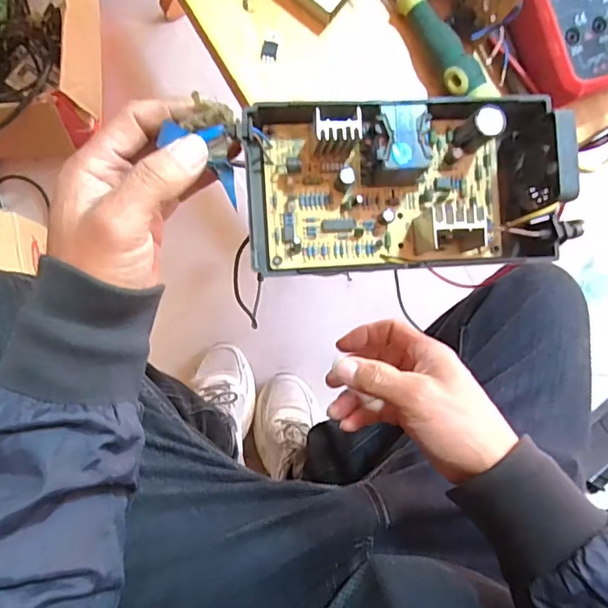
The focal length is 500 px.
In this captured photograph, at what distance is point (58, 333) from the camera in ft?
0.84

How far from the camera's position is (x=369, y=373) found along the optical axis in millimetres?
352

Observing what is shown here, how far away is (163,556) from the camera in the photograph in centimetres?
35.4

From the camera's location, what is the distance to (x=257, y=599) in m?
0.38

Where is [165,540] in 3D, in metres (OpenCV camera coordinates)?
(-0.098, 0.168, 0.356)

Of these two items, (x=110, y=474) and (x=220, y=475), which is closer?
(x=110, y=474)

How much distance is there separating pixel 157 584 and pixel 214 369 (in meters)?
0.46

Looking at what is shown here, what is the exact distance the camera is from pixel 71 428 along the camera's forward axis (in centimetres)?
25.7

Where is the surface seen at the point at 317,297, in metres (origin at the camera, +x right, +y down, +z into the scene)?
(0.023, -0.010, 0.856)

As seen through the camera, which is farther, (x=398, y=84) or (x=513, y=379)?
(x=513, y=379)

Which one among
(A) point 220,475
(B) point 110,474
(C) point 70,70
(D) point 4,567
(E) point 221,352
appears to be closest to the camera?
(D) point 4,567

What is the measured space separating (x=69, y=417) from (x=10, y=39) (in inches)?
29.31

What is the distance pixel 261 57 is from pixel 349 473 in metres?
0.50

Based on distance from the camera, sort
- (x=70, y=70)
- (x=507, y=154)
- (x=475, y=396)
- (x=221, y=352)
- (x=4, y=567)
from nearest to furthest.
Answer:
(x=4, y=567) < (x=507, y=154) < (x=475, y=396) < (x=70, y=70) < (x=221, y=352)

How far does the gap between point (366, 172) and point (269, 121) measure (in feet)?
0.21

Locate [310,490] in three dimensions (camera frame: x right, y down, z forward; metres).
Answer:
(0.006, 0.159, 0.427)

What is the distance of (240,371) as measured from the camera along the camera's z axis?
800mm

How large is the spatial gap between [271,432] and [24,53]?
2.231 feet

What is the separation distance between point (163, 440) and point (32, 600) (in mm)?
134

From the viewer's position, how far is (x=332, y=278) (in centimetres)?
85.2

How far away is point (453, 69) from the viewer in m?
0.30

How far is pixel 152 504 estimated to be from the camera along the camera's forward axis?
1.149ft

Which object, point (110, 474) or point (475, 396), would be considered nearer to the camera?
point (110, 474)
